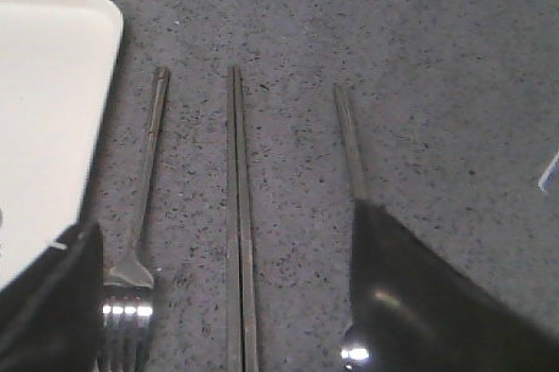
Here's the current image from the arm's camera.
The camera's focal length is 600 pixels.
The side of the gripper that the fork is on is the left.
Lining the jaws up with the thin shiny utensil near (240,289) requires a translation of 0.006 metres to the right and 0.112 metres down.
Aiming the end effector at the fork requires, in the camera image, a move down.
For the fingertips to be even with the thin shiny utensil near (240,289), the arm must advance 0.136 metres.
